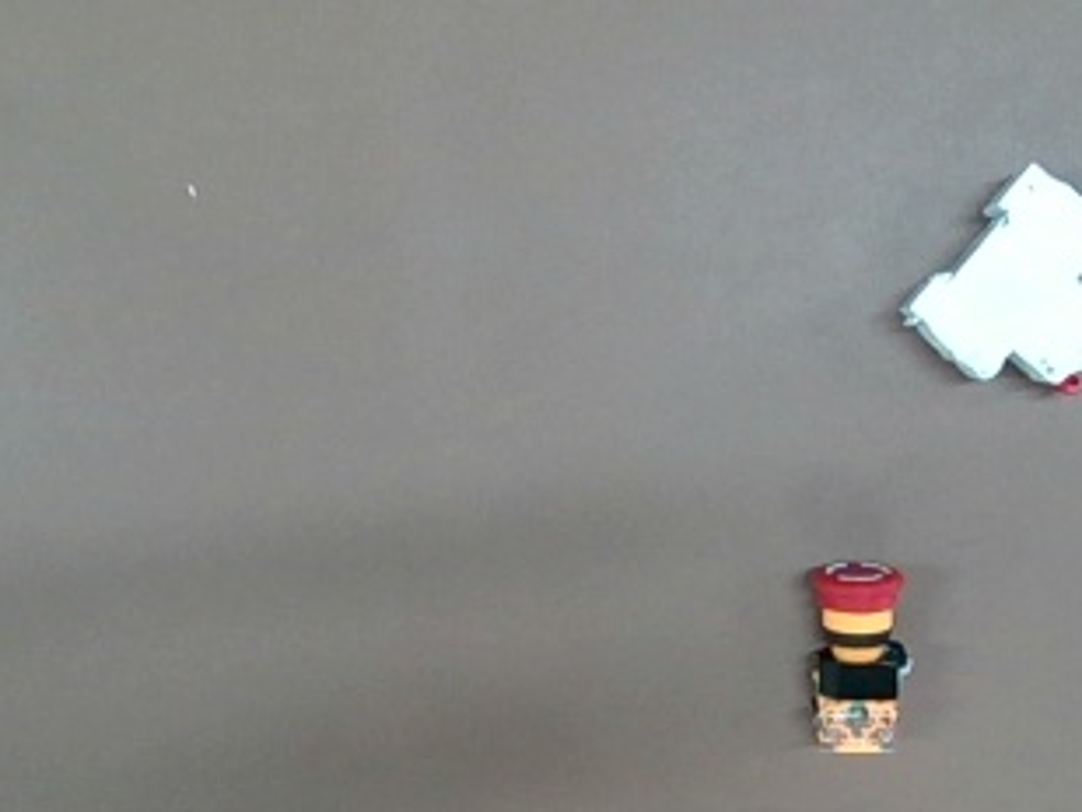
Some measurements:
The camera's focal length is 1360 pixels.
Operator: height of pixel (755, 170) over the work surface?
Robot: It's 0 mm up.
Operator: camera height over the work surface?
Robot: It's 583 mm up.
